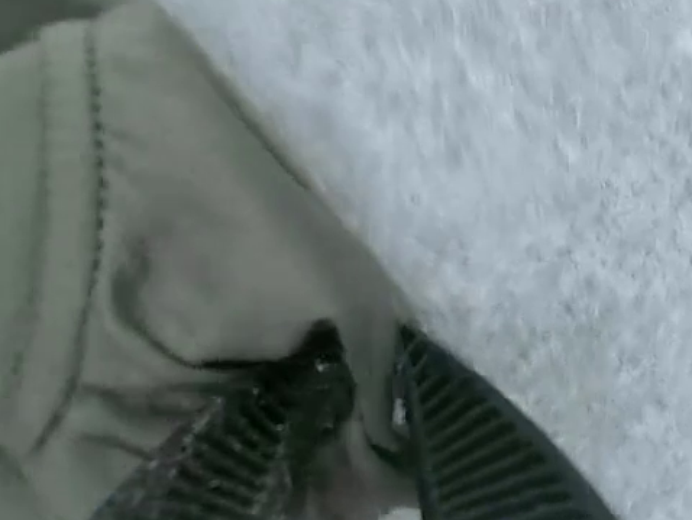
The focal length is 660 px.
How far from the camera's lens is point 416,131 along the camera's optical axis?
8.18 inches

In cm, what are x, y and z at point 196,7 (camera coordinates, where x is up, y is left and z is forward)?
(7.1, 4.2, 18.9)

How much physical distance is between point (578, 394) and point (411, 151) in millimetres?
102

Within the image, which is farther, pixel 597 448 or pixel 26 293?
pixel 597 448

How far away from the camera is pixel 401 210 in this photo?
0.672 feet

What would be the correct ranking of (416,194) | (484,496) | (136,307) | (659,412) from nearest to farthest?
(484,496)
(136,307)
(416,194)
(659,412)

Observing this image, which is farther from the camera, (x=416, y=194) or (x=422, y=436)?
(x=416, y=194)

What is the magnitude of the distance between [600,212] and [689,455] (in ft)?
0.321

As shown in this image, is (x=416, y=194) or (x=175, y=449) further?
(x=416, y=194)

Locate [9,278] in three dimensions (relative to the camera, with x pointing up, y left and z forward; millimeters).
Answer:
(-4, 78, 157)

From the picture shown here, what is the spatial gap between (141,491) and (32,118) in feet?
0.329

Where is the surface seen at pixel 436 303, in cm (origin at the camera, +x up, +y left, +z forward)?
(-1.4, -2.9, 20.7)

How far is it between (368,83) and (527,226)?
7.1 cm

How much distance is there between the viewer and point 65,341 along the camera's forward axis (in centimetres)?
15.4

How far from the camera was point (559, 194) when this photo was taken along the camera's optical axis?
0.224 meters

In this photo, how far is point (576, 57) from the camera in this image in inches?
9.03

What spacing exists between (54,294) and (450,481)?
0.105 metres

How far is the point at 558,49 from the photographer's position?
227 mm

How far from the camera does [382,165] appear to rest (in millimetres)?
204

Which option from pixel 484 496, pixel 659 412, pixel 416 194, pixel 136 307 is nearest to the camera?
pixel 484 496

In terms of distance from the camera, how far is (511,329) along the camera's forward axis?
0.216 m

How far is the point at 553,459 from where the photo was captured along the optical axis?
93mm

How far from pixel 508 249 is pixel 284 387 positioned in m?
0.124
